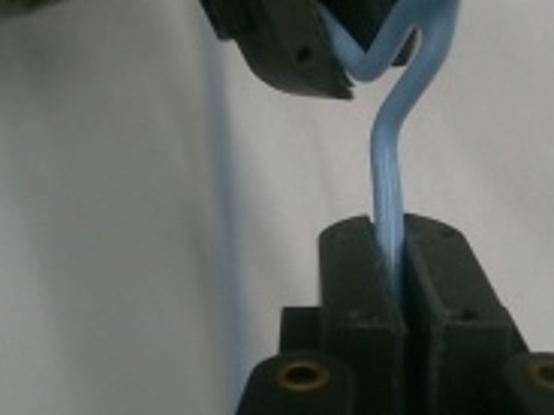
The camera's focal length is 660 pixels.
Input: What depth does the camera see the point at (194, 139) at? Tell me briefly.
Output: The distance between the lens and the point at (194, 139) is 28.2 centimetres.
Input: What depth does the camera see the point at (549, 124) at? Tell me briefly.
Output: The distance between the lens and the point at (549, 124) is 25.8 centimetres.
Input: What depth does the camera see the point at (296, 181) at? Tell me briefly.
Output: The distance between the lens and the point at (296, 181) is 26.5 centimetres.
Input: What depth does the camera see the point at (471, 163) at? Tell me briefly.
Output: The distance between the lens and the point at (471, 163) is 25.6 centimetres.
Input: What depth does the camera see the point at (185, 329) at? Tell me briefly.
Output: The distance between the lens and the point at (185, 329) is 24.5 centimetres.
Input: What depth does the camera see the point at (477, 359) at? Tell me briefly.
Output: The distance between the lens and the point at (477, 359) is 7.5 centimetres.
